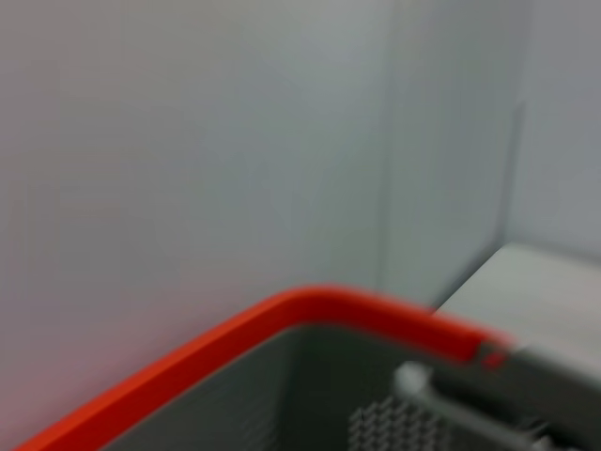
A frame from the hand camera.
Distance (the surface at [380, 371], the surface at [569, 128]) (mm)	526
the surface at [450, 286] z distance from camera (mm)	756
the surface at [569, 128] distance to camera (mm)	737
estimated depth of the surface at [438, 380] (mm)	345
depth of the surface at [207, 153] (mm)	339
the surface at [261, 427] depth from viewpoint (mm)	386
